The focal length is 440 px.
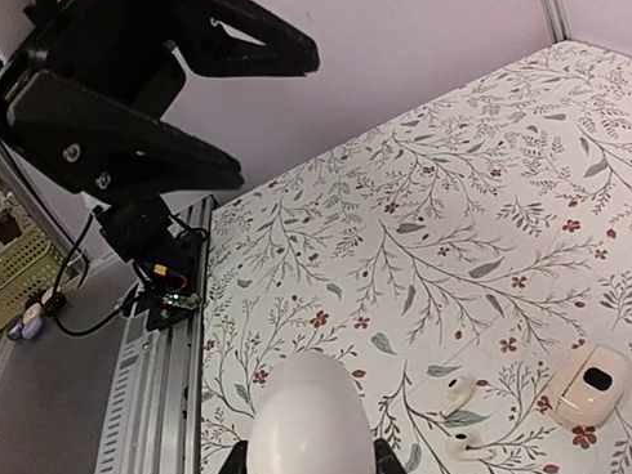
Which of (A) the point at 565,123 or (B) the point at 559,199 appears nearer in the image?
(B) the point at 559,199

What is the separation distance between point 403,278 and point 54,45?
13.51 inches

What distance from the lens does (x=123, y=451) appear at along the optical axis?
372 mm

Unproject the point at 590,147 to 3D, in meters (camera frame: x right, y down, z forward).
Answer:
(0.303, -0.098, 0.414)

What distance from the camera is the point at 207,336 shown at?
18.17 inches

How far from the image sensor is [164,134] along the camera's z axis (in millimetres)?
122

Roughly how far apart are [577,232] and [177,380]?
0.41 meters

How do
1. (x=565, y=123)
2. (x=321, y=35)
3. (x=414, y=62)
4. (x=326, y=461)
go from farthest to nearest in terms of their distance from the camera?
(x=414, y=62)
(x=321, y=35)
(x=565, y=123)
(x=326, y=461)

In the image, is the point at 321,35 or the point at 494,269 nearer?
the point at 494,269

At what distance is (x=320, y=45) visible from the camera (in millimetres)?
664

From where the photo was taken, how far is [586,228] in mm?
338

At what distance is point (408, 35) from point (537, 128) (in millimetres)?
301

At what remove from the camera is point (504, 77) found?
63.1cm

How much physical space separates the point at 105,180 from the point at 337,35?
0.60 metres

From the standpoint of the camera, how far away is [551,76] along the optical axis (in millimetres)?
572

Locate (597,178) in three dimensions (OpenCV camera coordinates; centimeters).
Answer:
(28.1, -5.8, 37.5)

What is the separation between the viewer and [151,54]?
0.559ft

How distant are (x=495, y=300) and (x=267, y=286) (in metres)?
0.25

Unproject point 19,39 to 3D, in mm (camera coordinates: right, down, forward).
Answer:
(-120, -80, 137)

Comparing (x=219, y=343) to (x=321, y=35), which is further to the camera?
(x=321, y=35)

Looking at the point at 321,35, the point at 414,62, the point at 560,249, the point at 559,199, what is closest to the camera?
the point at 560,249

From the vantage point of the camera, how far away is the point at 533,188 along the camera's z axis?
0.41 m

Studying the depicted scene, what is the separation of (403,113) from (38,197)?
2.241 ft
